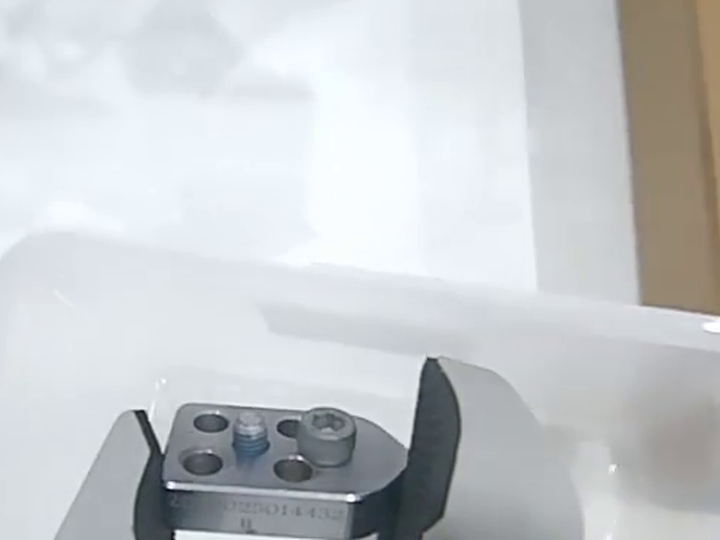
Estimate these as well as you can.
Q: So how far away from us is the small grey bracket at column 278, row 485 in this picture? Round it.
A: 11 centimeters
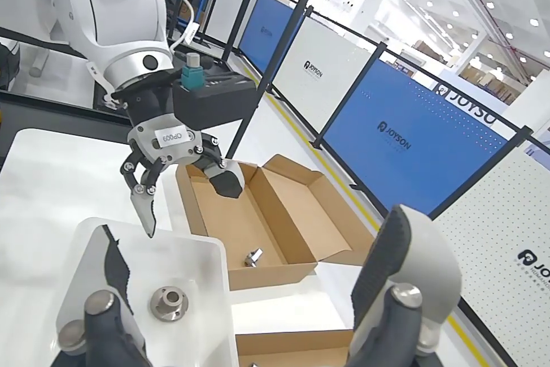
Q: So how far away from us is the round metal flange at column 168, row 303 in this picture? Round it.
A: 38 centimeters
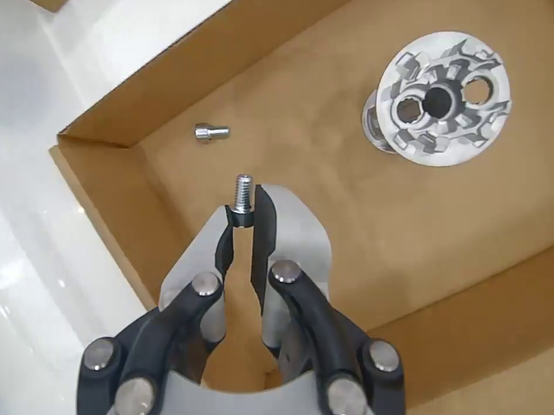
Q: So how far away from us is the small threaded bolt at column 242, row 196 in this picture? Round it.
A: 12 centimeters
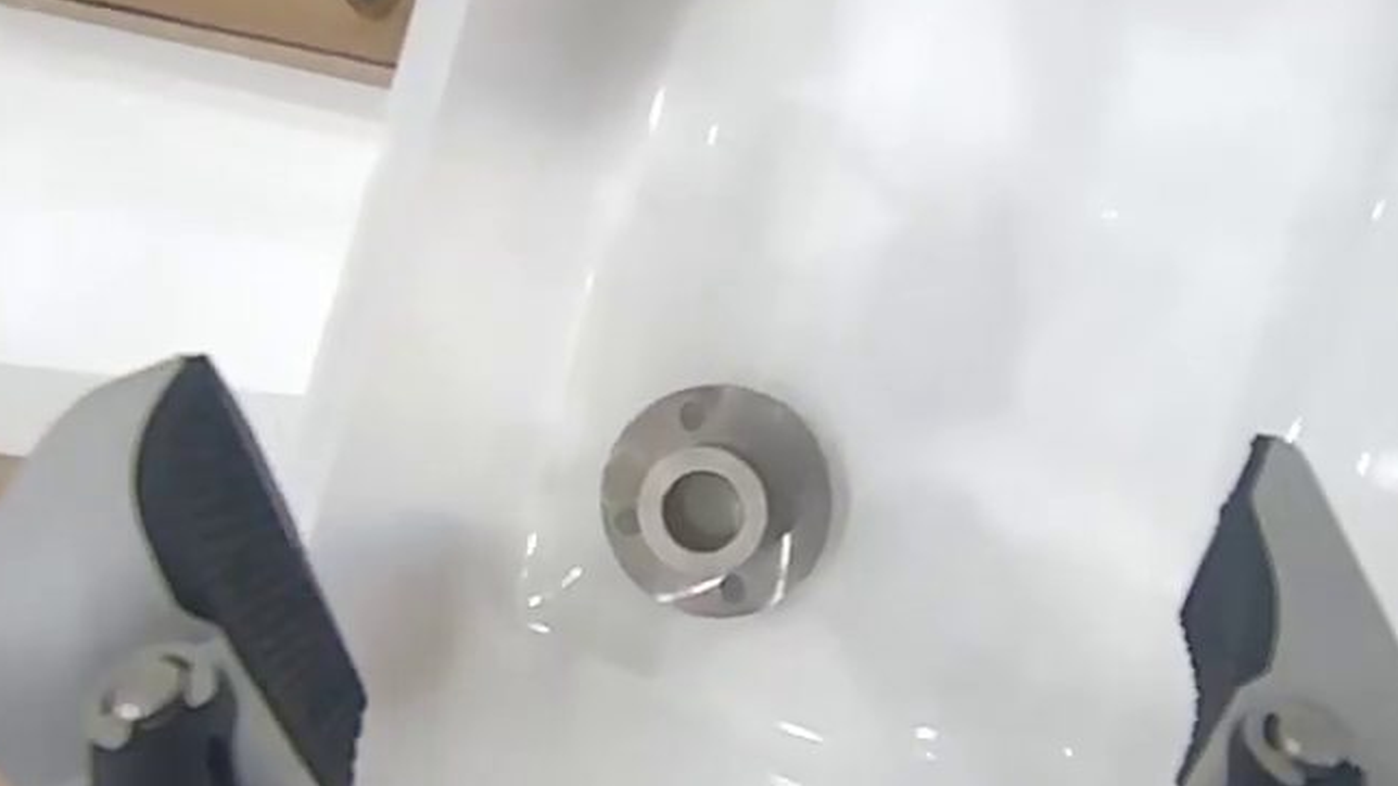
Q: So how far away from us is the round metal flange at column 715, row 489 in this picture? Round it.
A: 24 centimeters
